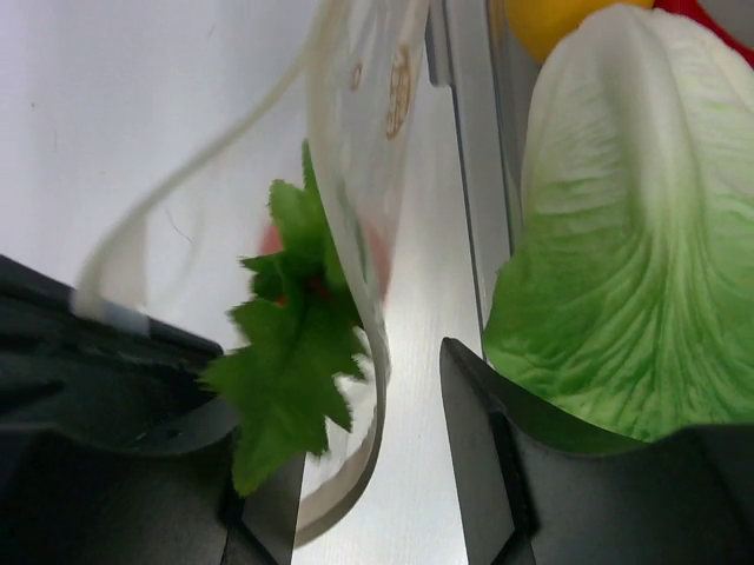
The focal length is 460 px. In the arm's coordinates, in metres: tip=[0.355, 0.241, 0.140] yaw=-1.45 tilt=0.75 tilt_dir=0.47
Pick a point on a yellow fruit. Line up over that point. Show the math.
Yellow fruit: at (540, 22)
Going straight down, the gripper lands at: (447, 283)
Offset right in the image ≈ 0.045 m
Offset up in the image ≈ 0.116 m
Image right, in the arm's axes = (cos(yaw), sin(yaw)) = (cos(-1.45), sin(-1.45)) = (0.121, -0.993)
Image up, in the arm's axes = (-sin(yaw), cos(yaw)) = (0.993, 0.121)
Move = offset right * image right + offset up * image up = 0.045 * (0.121, -0.993) + 0.116 * (0.993, 0.121) = (0.121, -0.031) m
Target = tip + move = (0.355, 0.241) + (0.121, -0.031) = (0.476, 0.210) m
Length of the move = sqrt(0.121^2 + (-0.031)^2) = 0.125 m
Lined up before the move (within 0.02 m)? 0.125 >= 0.02, so no
